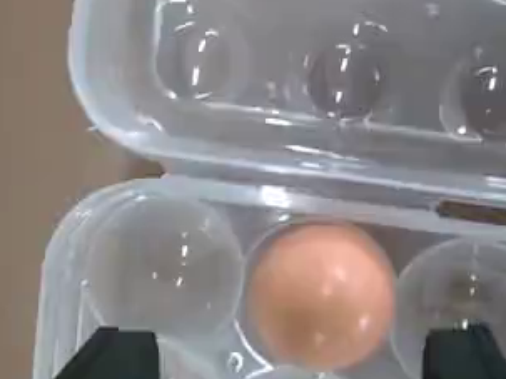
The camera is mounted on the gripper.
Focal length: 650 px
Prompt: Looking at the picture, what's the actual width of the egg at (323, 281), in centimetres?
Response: roughly 4.1 centimetres

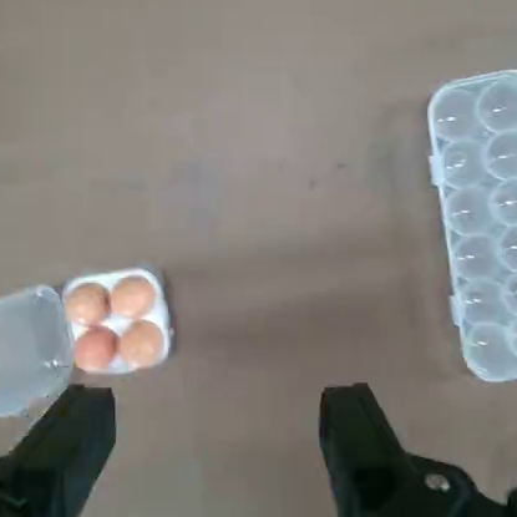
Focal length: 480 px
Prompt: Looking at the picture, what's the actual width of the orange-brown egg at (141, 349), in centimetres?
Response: roughly 4.3 centimetres

